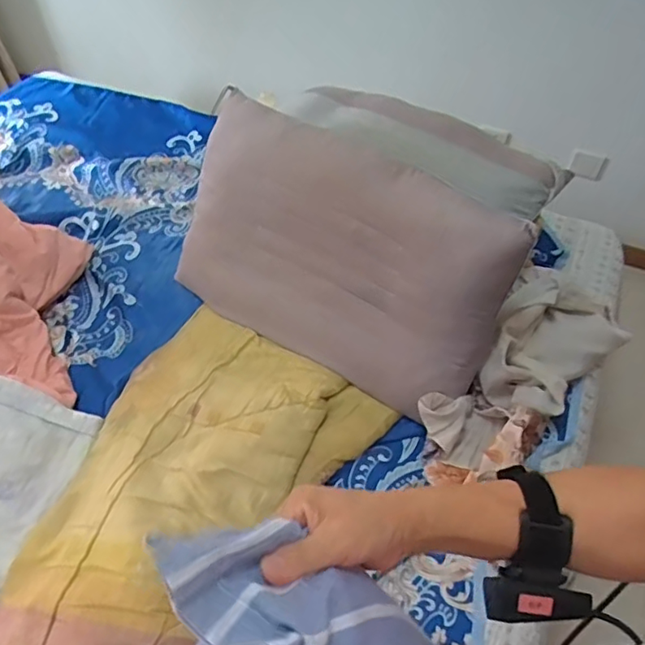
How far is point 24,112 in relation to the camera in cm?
165.4

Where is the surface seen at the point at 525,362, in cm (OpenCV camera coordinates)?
(37.2, 7.4, 103.2)

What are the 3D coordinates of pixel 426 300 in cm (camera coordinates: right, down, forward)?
(17.9, -3.7, 96.9)

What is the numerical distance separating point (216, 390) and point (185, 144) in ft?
2.77

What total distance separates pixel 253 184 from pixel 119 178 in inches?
21.09

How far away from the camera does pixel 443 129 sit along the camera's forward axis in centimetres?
111.2

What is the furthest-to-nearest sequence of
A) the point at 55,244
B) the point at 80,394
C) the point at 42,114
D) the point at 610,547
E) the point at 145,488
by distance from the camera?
the point at 42,114 → the point at 55,244 → the point at 80,394 → the point at 145,488 → the point at 610,547

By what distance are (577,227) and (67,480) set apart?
1.26 meters

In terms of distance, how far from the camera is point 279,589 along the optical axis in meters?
0.36

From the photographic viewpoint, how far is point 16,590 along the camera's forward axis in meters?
0.80

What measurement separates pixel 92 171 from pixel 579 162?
150.1 cm

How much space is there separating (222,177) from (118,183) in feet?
1.54

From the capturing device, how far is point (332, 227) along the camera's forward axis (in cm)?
102.7

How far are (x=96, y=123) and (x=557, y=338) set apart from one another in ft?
4.60

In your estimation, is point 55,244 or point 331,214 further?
point 55,244

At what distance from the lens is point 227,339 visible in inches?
44.48

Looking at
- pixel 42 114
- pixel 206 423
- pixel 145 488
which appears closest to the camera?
pixel 145 488

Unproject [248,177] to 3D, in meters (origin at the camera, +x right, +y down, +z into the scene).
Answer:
(-0.147, -0.287, 1.111)

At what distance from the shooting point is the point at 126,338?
1.17m

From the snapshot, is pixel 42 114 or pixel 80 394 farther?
pixel 42 114

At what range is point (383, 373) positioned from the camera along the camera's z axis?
3.435 feet

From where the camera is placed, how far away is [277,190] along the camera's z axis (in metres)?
1.09
